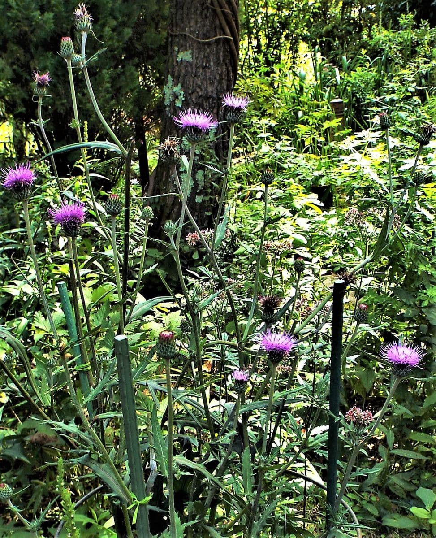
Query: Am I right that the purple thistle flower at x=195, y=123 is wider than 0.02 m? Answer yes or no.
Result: Yes
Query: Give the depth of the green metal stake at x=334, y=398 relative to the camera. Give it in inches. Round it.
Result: 28 in
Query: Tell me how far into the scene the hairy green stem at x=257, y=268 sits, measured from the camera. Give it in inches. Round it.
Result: 31 in
